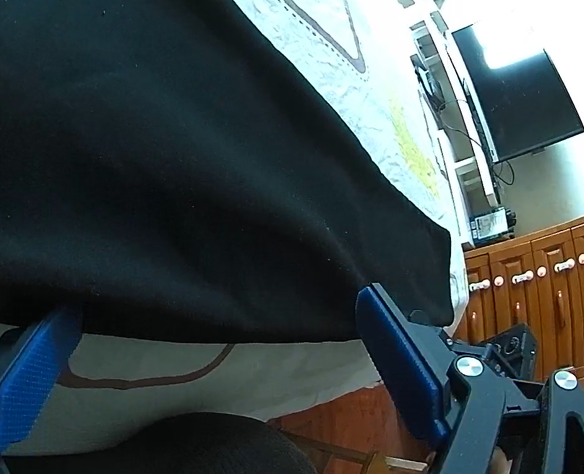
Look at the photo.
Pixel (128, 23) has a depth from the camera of 12 cm.
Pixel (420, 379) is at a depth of 8 cm.
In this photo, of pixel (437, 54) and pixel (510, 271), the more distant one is pixel (437, 54).
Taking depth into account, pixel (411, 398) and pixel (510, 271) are 154 cm apart.
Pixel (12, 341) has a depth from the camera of 7 cm.
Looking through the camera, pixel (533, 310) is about 127 cm away.
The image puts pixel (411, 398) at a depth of 8 cm.
